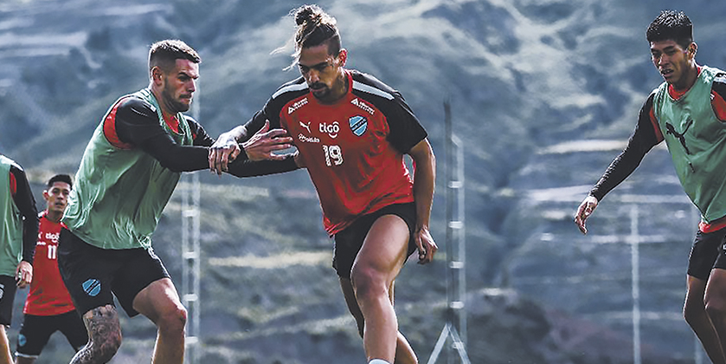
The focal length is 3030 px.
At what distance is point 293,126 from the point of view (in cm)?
1620

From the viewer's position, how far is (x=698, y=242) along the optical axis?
17.5m

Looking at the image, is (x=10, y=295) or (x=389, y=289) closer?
(x=389, y=289)

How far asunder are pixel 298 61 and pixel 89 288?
1854 millimetres

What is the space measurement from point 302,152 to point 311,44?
90cm

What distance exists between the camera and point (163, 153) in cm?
1578

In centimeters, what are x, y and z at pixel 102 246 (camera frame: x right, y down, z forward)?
(-142, 35, 1656)

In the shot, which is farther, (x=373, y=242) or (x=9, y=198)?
(x=9, y=198)

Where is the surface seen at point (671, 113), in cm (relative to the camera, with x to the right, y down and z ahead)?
(178, -39, 1749)

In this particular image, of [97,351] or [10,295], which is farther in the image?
[10,295]

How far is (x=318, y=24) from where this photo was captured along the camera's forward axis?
50.9 ft

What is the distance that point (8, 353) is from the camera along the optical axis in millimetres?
21572

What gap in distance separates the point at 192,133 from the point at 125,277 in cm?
108

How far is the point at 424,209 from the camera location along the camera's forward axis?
1614cm

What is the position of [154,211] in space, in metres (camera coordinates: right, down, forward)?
(-1.17, 0.16, 16.95)

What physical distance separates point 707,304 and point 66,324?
7781 millimetres

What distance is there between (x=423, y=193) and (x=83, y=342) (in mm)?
8069

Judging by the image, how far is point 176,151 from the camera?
15.7 metres

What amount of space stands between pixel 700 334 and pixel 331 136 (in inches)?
110

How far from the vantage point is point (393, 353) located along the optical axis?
49.0 ft

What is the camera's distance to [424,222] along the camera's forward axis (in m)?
16.0
